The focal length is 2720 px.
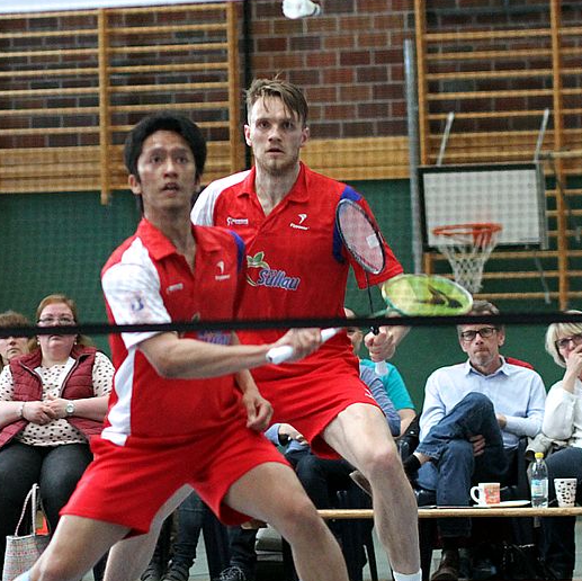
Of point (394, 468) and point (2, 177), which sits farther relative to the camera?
point (2, 177)

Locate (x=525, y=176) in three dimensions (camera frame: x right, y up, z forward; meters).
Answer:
(1.76, 0.86, 20.39)

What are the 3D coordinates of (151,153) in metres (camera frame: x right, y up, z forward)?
(-0.36, 0.35, 7.05)

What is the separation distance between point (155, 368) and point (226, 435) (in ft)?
1.48

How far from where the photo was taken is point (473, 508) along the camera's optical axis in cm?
1225

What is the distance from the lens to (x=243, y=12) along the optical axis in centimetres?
2107

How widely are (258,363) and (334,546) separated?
884mm

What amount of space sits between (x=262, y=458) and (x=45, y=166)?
14009 millimetres

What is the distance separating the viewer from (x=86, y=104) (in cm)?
2143

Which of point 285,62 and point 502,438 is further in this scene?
point 285,62

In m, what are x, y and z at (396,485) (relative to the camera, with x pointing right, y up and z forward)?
(0.32, -0.58, 8.13)

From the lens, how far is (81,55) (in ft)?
71.2

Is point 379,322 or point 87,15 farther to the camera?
point 87,15

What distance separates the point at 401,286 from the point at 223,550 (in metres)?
3.59

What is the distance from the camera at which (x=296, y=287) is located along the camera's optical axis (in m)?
8.69

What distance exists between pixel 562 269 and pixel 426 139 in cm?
156

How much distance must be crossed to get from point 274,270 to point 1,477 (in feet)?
15.0

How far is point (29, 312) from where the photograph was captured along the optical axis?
1800cm

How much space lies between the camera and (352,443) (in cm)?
809

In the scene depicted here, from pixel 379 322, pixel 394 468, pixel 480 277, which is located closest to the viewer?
pixel 379 322

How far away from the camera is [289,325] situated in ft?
21.8

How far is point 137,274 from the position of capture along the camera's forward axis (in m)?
6.98

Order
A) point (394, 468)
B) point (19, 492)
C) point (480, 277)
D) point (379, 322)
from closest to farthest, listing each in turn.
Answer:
point (379, 322) < point (394, 468) < point (19, 492) < point (480, 277)
